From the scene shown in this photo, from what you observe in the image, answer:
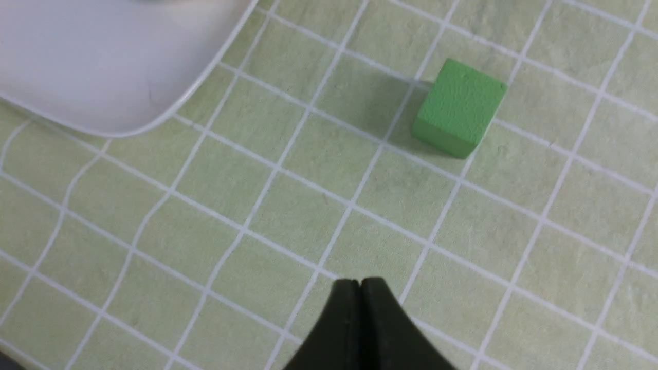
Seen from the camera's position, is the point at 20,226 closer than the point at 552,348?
No

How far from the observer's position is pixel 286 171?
27.1 cm

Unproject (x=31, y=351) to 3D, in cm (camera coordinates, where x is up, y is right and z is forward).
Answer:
(-9.0, -17.5, 26.6)

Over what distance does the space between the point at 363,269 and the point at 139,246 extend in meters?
0.129

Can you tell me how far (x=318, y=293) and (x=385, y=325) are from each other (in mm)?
173

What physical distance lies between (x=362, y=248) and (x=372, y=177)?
0.134 ft

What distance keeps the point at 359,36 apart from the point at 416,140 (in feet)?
0.238

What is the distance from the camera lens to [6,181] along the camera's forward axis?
28.1 cm

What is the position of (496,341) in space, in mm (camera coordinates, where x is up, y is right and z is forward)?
(-79, 84, 250)

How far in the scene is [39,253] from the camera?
0.273 metres

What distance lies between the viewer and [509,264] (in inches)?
10.04

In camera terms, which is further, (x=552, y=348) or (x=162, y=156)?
(x=162, y=156)

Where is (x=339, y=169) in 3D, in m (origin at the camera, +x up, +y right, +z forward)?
(0.014, 0.000, 0.269)

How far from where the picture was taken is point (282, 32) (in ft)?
0.930

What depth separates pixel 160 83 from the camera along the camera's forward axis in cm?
27.7

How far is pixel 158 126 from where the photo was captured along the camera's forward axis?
0.280 meters

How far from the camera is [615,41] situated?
0.269 m

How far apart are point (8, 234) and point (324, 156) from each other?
0.632ft

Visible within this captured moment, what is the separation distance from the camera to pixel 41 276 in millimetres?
271

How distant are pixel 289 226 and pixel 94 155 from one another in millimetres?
125

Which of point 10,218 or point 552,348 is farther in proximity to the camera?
point 10,218
